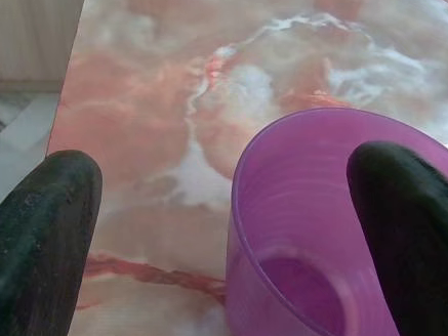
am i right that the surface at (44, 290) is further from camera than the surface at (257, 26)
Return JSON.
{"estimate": false}
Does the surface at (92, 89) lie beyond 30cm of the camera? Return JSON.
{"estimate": false}
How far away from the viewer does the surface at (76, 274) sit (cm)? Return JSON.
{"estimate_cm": 8.4}
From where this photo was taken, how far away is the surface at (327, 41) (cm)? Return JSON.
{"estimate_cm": 29.5}
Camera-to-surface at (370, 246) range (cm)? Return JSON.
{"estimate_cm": 9.7}
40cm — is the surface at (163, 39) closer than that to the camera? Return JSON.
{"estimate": true}
